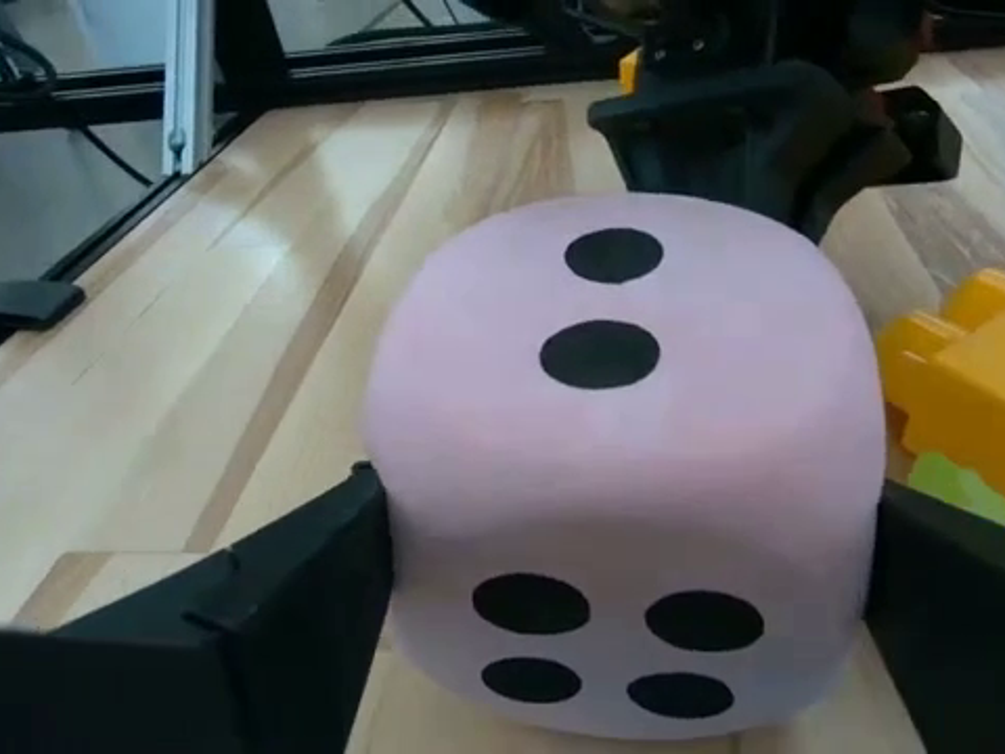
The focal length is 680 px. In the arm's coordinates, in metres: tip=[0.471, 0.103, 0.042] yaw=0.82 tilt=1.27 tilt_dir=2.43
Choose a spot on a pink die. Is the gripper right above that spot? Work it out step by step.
Pink die: at (627, 415)
Where the gripper would land: (625, 497)
Error right in the picture ≈ 0.001 m
Error up in the picture ≈ -0.011 m (measured parallel to the ground, though from here the point appears above the landing spot)
Picture right, in the arm's axes = (cos(yaw), sin(yaw)) = (cos(0.82), sin(0.82)) = (0.682, 0.731)
Picture up, in the arm's axes = (-sin(yaw), cos(yaw)) = (-0.731, 0.682)
Move = error right × picture right + error up × picture up = 0.001 × (0.682, 0.731) + (-0.011) × (-0.731, 0.682) = (0.009, -0.007) m
Target = tip + move = (0.471, 0.103) + (0.009, -0.007) = (0.480, 0.096) m
Length of the move = √(0.009² + (-0.007)²) = 0.011 m
Lined up (within 0.02 m)? 0.011 < 0.02, so yes
